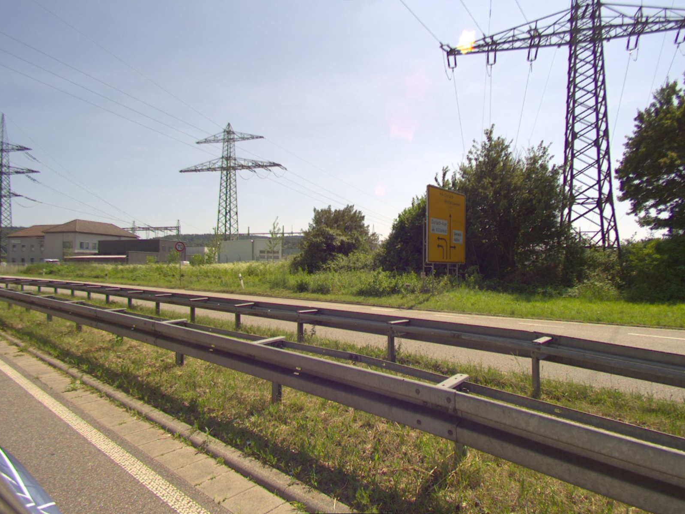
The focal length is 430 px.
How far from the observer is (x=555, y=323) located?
13.3 metres

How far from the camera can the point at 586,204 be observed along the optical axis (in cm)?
2983

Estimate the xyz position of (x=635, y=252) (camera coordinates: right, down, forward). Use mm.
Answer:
(13089, -207, 18829)

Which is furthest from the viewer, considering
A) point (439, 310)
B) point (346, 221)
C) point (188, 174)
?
point (188, 174)

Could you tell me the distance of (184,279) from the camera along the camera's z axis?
118ft

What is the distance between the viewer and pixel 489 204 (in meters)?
23.6

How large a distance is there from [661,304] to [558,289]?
420cm

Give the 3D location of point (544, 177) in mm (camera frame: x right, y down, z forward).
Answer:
(11304, -4334, 23621)

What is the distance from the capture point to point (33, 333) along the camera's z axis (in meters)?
8.20

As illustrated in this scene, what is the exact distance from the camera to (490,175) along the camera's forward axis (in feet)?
81.6

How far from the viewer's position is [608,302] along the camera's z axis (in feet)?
59.8

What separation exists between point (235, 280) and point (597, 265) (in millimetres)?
22582

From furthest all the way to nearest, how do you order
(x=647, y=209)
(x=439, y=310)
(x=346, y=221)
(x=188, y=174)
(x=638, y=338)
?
(x=188, y=174) > (x=346, y=221) > (x=647, y=209) > (x=439, y=310) > (x=638, y=338)

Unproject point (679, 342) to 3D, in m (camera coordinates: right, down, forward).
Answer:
(7.75, 1.91, 9.69)

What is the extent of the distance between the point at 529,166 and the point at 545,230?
3.82 metres

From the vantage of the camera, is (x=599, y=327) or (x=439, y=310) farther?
(x=439, y=310)

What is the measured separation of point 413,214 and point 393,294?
10902 mm

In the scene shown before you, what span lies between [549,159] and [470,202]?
5234 mm

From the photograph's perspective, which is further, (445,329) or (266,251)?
(266,251)

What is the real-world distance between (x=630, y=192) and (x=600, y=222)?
5.26 m

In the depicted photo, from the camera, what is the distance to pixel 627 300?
18313mm

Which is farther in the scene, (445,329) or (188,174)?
(188,174)

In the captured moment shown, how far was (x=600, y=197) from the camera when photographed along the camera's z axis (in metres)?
29.7
